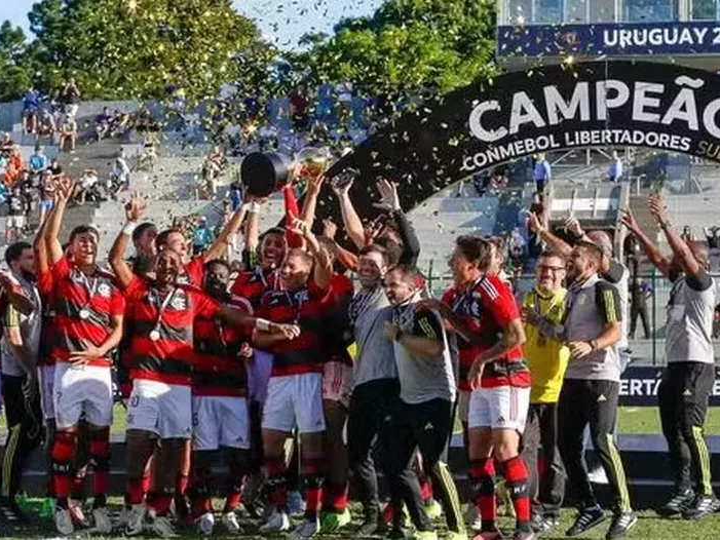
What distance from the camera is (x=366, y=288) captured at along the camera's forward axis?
1249 centimetres

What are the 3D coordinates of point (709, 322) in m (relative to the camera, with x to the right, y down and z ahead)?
(2.52, 0.38, 13.76)

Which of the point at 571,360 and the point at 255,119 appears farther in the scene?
the point at 255,119

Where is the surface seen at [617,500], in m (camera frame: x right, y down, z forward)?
(1.71, 1.53, 12.63)

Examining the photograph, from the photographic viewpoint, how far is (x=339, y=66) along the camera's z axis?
32.8 m

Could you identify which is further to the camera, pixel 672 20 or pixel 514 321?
pixel 672 20

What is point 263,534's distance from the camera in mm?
12795

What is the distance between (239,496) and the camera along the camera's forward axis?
44.4 ft

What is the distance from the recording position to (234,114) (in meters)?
22.5

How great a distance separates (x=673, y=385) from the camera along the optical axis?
1380 centimetres

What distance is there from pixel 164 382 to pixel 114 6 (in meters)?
9.31

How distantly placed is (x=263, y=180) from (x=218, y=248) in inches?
23.4

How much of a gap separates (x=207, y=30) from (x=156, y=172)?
22.8 m

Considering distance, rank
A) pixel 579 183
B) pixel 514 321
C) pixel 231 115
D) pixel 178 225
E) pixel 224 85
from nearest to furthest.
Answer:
pixel 514 321
pixel 178 225
pixel 231 115
pixel 224 85
pixel 579 183

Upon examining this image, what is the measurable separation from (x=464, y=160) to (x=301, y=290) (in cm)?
233

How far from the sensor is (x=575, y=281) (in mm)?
12944

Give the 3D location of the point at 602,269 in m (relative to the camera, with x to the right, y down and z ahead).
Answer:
(1.68, 0.00, 13.21)

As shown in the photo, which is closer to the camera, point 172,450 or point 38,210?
point 172,450

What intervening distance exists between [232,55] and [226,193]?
16647 millimetres

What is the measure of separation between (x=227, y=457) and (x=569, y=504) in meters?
2.73

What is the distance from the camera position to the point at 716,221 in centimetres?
4018

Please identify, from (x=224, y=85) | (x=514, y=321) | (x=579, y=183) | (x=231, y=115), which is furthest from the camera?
(x=579, y=183)

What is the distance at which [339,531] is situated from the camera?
12.9 metres
